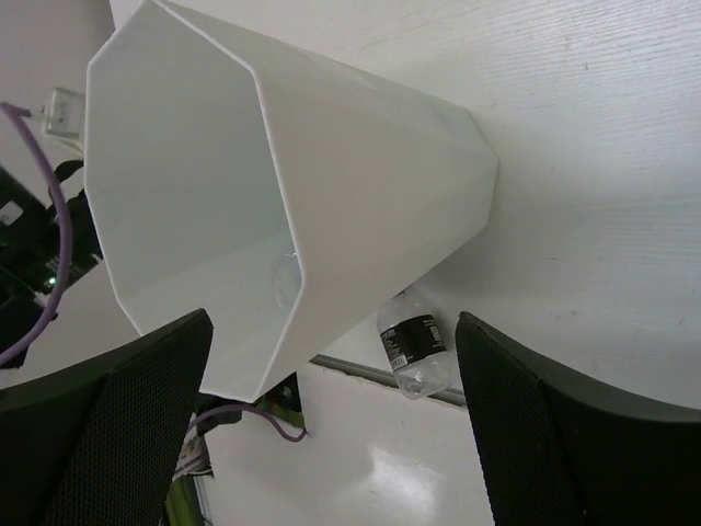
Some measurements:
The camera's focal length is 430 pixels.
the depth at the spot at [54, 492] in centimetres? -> 7.2
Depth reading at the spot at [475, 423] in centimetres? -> 12.5
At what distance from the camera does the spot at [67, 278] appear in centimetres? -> 36.6
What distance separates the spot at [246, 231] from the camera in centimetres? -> 37.7
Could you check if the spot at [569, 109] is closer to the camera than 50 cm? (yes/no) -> Yes
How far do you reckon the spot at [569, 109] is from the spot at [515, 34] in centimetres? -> 8.0
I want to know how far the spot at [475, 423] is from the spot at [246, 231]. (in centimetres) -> 29.4
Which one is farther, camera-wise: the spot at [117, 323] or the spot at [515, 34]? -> spot at [117, 323]
